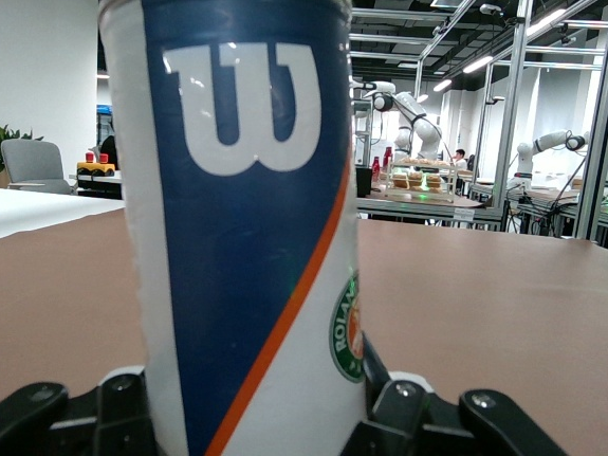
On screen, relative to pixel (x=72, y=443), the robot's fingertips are higher.
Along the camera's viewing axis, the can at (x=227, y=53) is 8.9 cm out.
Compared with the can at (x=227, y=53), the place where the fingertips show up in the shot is lower.
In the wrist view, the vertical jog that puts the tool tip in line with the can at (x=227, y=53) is 10.2 cm up.
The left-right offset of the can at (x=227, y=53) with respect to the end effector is 0.5 cm left.
